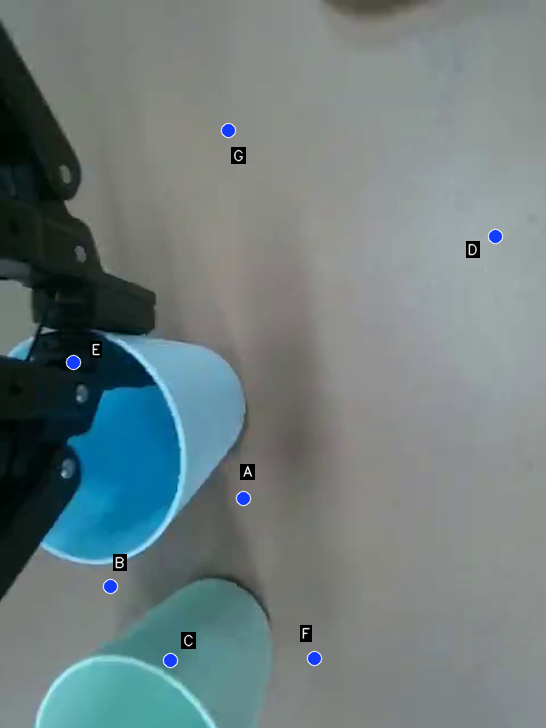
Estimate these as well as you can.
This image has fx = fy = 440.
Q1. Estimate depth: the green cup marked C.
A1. The camera is 14.7 cm from the green cup marked C.

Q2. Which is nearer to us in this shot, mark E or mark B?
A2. Mark E sits closer.

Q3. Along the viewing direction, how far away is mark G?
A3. Approximately 21.9 cm.

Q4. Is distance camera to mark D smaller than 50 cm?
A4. Yep

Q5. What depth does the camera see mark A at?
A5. 21.9 cm or so.

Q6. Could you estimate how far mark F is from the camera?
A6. Close to 21.0 cm.

